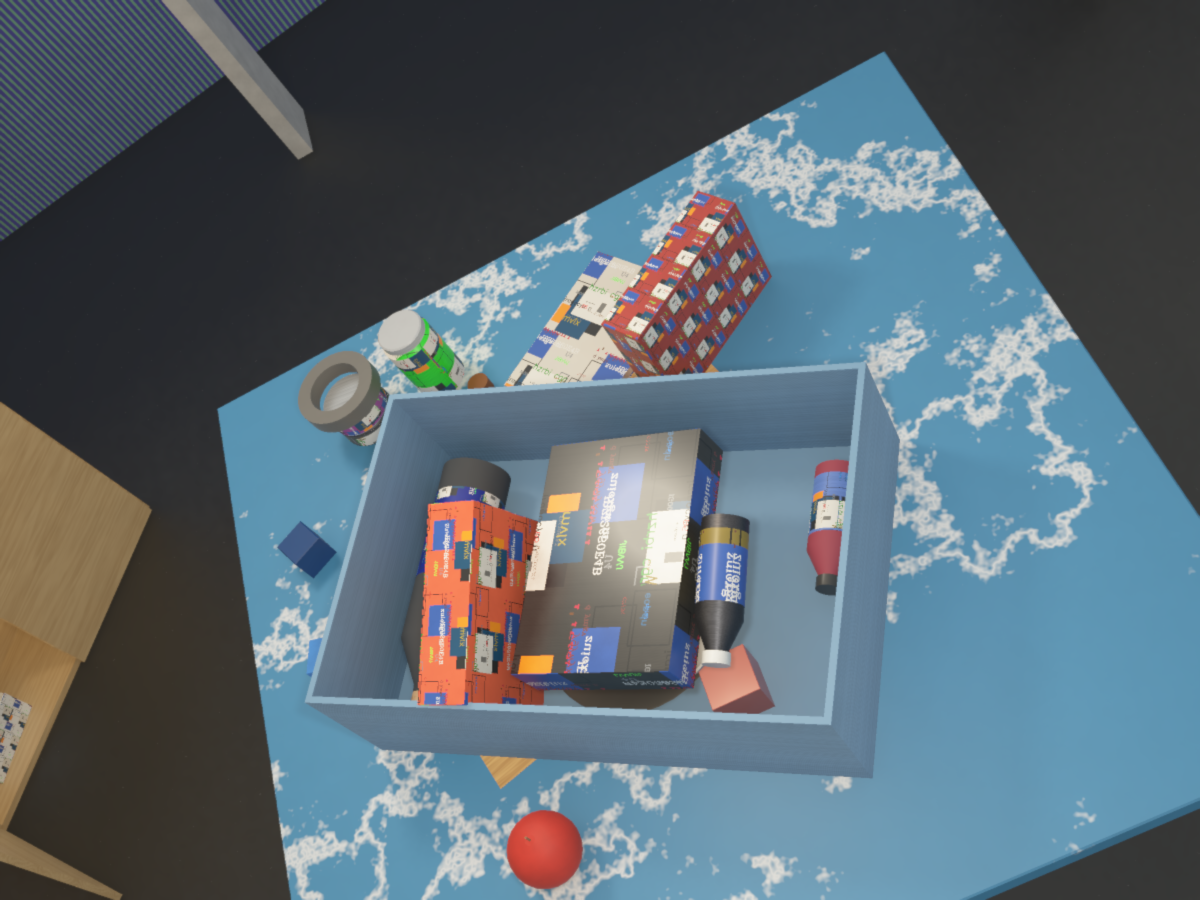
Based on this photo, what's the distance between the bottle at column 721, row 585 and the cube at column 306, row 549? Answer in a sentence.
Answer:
It's about 2.1 ft.
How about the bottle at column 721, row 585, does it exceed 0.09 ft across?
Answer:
Yes.
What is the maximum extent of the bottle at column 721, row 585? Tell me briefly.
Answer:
0.5 ft, roughly.
